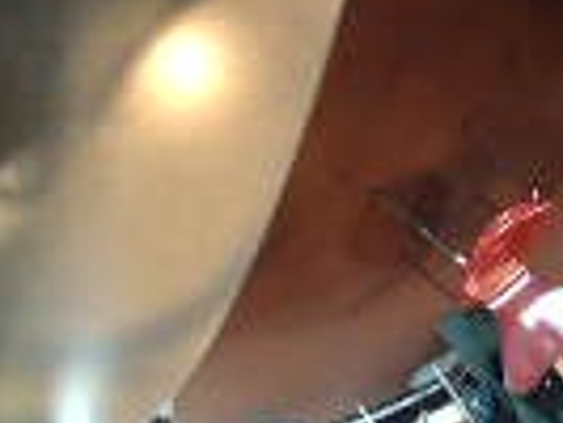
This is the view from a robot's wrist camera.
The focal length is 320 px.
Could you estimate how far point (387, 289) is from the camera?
156.2 centimetres.
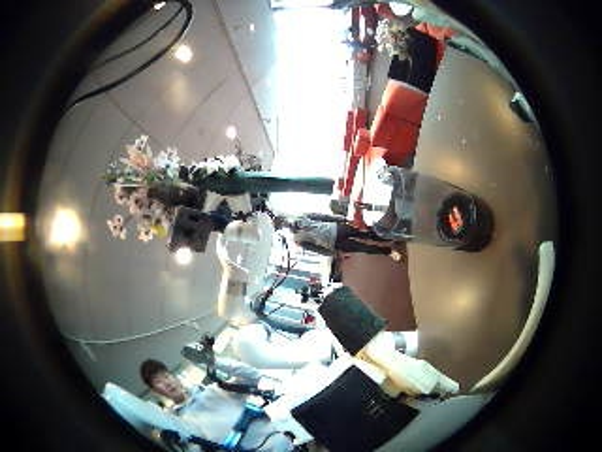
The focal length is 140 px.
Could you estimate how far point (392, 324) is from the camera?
126.2 centimetres.
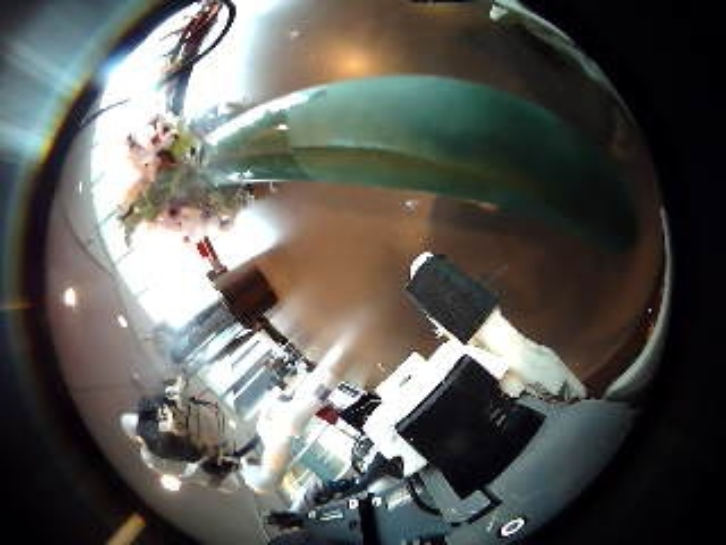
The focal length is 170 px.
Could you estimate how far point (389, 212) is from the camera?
9.8 centimetres.
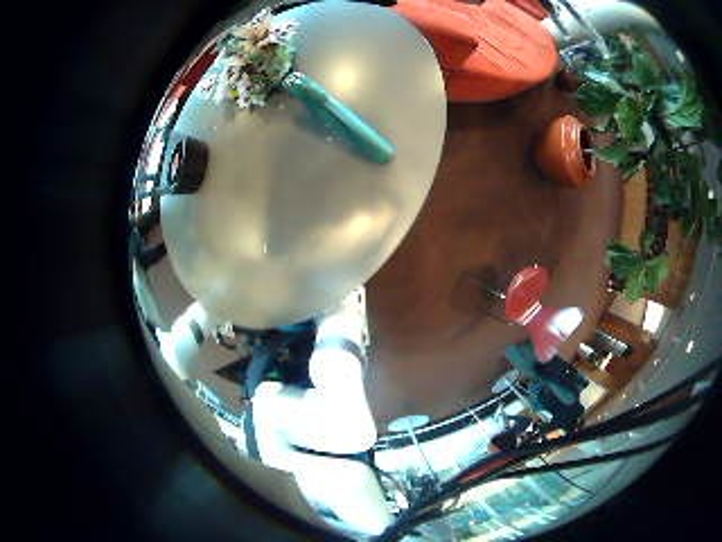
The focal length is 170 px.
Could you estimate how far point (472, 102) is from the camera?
112.2 centimetres.
